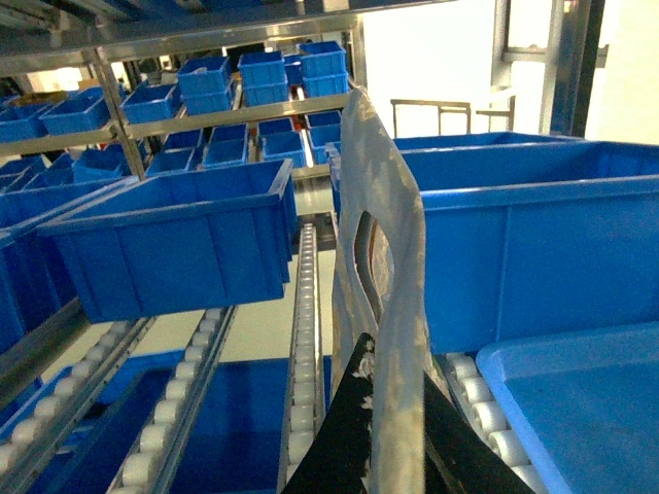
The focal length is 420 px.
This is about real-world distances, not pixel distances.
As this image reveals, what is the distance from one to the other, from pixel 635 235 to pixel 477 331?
175 mm

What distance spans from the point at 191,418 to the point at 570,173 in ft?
2.33

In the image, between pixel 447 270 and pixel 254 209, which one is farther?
pixel 254 209

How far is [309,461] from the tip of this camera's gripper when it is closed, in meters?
0.04

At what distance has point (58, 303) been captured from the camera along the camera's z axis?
619mm

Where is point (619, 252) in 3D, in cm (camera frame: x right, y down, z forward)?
(26.9, -0.3, 39.9)

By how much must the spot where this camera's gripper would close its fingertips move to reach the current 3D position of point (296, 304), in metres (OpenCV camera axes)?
(-0.080, 0.054, 0.564)

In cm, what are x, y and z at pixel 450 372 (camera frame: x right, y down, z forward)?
(11.7, 12.4, 44.4)

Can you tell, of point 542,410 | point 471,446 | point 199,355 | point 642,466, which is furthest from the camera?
point 199,355

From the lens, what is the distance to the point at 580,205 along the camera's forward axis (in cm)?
37.7

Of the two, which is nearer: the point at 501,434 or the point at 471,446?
the point at 471,446

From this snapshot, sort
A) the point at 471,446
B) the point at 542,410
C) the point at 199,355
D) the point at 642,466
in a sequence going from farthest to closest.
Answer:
the point at 199,355, the point at 542,410, the point at 642,466, the point at 471,446

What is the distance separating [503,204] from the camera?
36.6 centimetres

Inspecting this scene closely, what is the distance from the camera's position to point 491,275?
393 millimetres

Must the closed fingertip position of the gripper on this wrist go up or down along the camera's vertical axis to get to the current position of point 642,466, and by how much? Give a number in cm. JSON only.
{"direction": "down", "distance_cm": 13.1}

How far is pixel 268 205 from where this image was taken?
0.60 metres

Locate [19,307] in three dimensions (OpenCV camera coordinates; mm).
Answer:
(-431, 69, 550)

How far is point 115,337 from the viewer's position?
618 millimetres

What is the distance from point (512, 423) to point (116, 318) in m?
0.59

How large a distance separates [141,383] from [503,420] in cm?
69.0

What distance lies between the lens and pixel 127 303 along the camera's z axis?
64.3 cm

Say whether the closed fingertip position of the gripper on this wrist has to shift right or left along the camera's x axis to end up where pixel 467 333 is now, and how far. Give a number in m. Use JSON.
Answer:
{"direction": "right", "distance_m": 0.119}

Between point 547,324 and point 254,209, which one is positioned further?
point 254,209

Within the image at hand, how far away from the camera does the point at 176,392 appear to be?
0.47m

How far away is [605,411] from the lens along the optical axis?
0.35 metres

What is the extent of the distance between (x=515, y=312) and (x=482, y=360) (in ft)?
0.20
